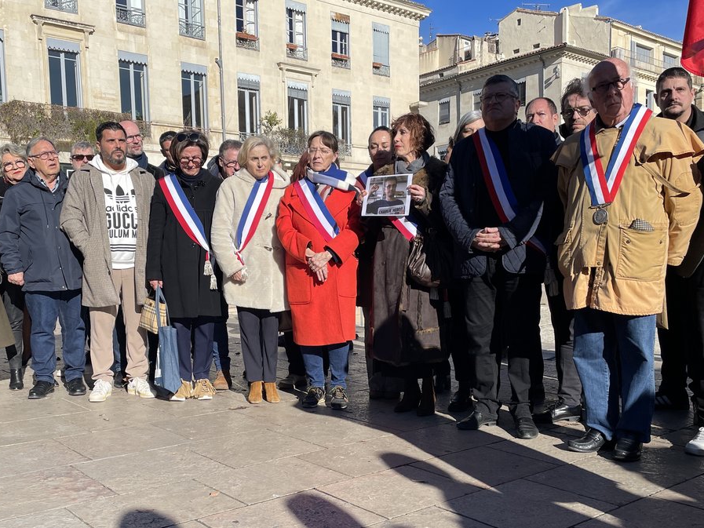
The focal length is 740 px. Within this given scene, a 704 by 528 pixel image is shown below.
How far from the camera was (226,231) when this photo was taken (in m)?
5.73

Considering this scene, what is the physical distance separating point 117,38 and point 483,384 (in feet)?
72.9

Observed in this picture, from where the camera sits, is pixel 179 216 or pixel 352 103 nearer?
pixel 179 216

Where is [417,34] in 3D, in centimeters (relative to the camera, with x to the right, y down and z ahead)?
(291, -1020, 3300)

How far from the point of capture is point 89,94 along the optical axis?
23216 mm

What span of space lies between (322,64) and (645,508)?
90.3ft

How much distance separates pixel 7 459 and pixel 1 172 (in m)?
3.34

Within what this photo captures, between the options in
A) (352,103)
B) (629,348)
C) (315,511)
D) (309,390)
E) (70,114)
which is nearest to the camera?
(315,511)

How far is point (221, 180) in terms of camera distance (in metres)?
6.17

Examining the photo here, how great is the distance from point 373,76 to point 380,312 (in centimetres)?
2706

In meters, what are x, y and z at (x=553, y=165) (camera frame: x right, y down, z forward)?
(1.25, -0.61, 4.68)

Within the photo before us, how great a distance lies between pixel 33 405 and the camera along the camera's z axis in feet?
18.6

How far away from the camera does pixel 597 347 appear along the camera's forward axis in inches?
174

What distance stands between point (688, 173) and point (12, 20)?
22.2m

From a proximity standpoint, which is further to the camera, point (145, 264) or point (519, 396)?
point (145, 264)

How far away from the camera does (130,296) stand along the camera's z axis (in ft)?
19.7

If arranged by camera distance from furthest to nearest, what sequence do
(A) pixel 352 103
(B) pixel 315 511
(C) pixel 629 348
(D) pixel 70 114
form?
(A) pixel 352 103, (D) pixel 70 114, (C) pixel 629 348, (B) pixel 315 511

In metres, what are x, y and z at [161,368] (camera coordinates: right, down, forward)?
(-1.52, 0.83, 5.81)

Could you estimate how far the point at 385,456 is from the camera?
14.1 feet

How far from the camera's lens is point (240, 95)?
89.4 feet

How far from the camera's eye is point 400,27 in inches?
1268

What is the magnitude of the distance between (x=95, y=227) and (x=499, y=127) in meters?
3.23

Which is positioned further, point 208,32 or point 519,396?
point 208,32
